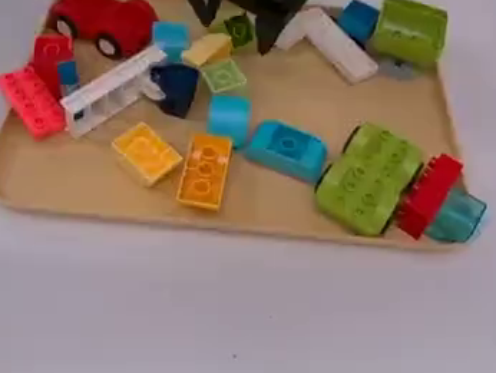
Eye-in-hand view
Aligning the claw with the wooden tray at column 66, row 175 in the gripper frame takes 0.139 m to the left and 0.161 m down.
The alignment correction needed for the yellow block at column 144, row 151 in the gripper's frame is 0.078 m to the left and 0.141 m down.
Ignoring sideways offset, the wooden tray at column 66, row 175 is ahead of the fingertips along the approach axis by 0.301 m.
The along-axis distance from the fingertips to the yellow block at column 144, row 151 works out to 0.306 m.
